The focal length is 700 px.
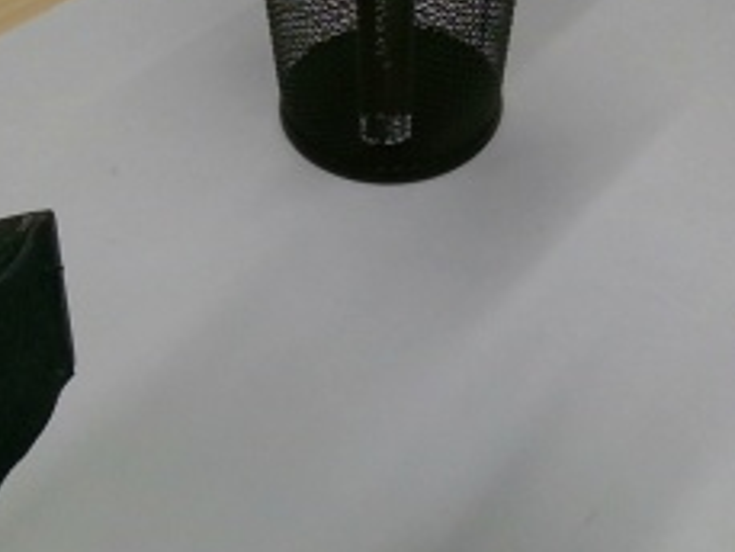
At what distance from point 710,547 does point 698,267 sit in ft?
0.275

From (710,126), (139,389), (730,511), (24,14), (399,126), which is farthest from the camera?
(24,14)

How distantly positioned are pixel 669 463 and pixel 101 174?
0.671ft

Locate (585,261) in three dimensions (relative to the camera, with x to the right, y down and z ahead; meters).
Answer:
(0.069, -0.005, 0.220)

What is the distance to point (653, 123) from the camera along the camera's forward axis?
25.3cm

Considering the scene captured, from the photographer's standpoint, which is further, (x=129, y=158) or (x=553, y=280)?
(x=129, y=158)

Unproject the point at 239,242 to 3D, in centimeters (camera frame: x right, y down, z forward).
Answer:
(-4.2, -1.1, 22.9)

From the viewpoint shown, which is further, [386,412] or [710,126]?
[710,126]

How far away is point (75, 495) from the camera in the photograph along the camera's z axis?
18.4 centimetres

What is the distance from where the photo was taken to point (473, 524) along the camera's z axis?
0.579 feet

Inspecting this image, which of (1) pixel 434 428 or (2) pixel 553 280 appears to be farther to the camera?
(2) pixel 553 280

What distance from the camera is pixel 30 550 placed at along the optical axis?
17.6 cm

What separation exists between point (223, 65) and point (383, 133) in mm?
95

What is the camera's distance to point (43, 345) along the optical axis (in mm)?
87

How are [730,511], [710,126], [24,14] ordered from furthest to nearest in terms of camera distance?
[24,14] > [710,126] > [730,511]

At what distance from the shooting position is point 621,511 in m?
0.177

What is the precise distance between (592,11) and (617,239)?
0.402 feet

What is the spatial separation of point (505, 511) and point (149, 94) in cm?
20.2

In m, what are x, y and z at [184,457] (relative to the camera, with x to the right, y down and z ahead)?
(-0.049, 0.048, 0.189)

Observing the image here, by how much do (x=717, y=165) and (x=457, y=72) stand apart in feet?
0.333

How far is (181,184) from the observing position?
0.244 metres

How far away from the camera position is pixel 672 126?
25.2cm

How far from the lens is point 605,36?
0.282 meters
